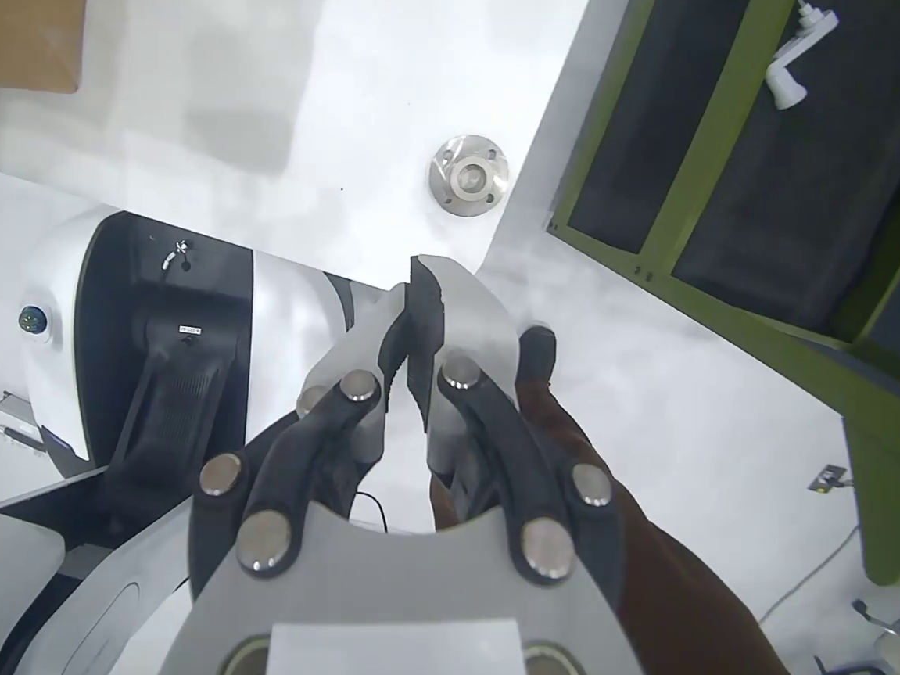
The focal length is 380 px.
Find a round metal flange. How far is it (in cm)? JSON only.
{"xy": [468, 172], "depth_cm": 26.7}
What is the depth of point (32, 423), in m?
1.03
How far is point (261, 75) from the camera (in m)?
0.25
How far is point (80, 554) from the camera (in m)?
0.57
